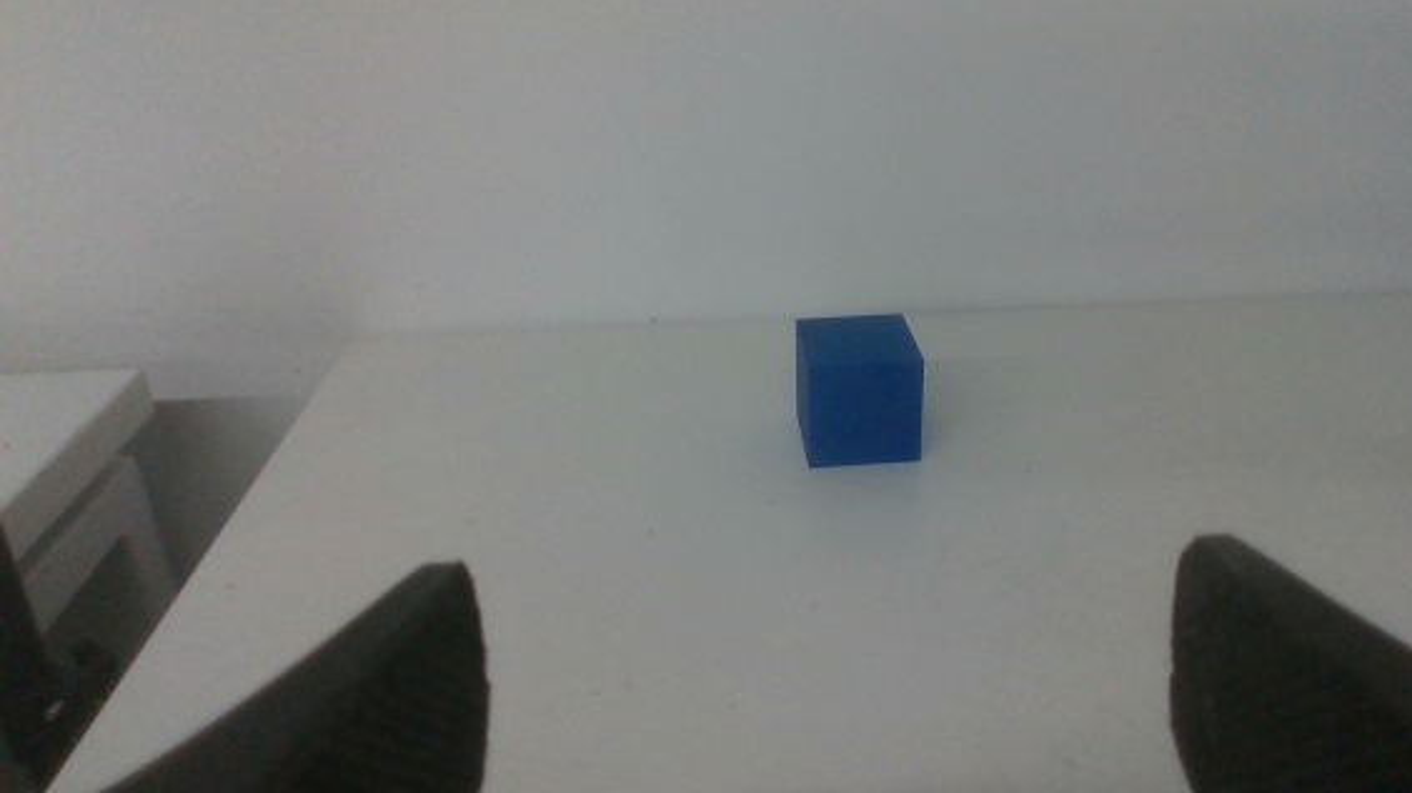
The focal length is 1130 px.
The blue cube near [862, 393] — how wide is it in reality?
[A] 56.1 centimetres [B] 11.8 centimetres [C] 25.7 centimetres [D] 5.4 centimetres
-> D
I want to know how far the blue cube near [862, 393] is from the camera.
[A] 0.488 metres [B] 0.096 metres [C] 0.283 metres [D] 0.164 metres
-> A
